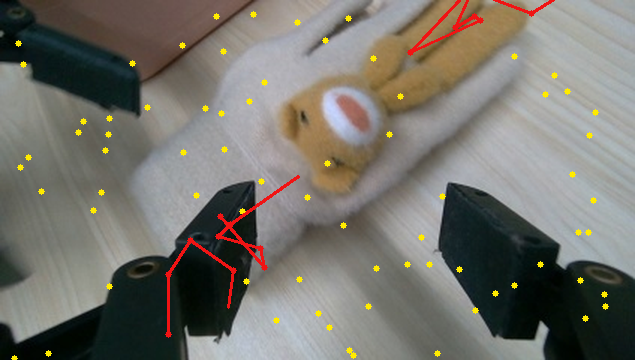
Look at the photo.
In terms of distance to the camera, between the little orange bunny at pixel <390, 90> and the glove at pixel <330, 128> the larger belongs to the little orange bunny.
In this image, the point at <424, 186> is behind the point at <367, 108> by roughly 37 mm.
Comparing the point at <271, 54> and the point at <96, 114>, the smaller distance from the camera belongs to the point at <271, 54>.
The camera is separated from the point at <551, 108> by 154 mm.
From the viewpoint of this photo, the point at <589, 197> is 138 mm away.
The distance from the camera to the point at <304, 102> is 123 mm.
